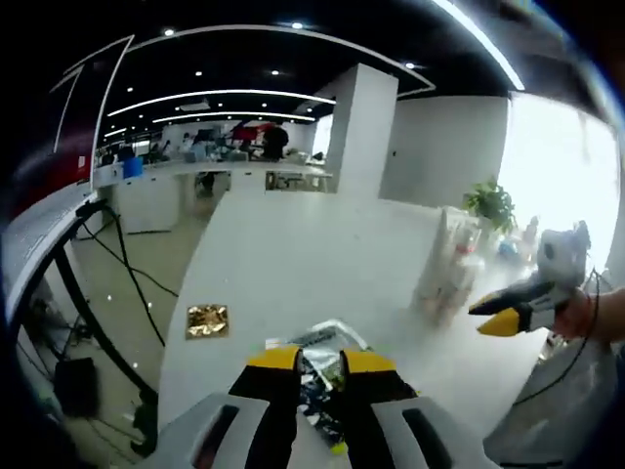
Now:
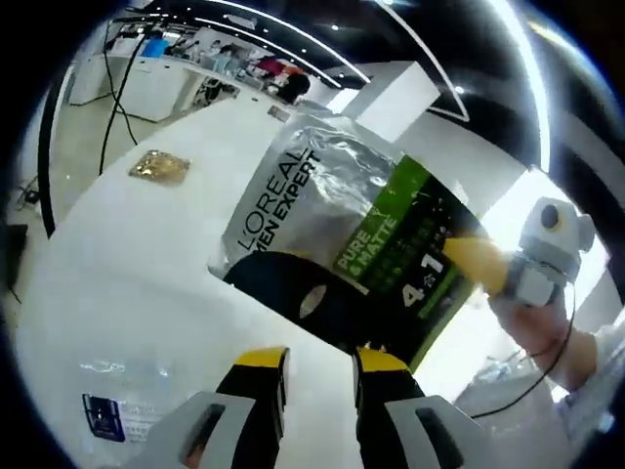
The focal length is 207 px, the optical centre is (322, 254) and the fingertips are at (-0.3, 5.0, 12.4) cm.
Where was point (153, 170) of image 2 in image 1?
[202, 328]
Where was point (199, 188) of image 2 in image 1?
[243, 329]
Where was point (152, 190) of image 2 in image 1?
[209, 346]
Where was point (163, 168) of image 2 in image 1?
[209, 323]
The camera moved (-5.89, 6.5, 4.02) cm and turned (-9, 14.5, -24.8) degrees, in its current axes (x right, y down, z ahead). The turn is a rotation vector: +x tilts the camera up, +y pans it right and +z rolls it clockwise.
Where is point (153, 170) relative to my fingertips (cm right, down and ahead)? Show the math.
In image 1: (202, 328)
Lens distortion: too large to triangulate
Depth by eye ≈ 14.6 cm
Right of the camera ≈ -17.3 cm
Down from the camera ≈ -8.7 cm
Offset = (right, down, depth) − fingertips = (-17.3, -8.7, 14.6) − (-0.3, 5.0, 12.4) = (-17.0, -13.7, 2.2) cm
Between the fingers? no
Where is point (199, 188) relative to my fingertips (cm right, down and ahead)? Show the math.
In image 1: (243, 329)
Lens distortion: too large to triangulate
Depth by eye ≈ 18.0 cm
Right of the camera ≈ -12.8 cm
Down from the camera ≈ -6.9 cm
Offset = (right, down, depth) − fingertips = (-12.8, -6.9, 18.0) − (-0.3, 5.0, 12.4) = (-12.5, -11.9, 5.6) cm
Between the fingers? no
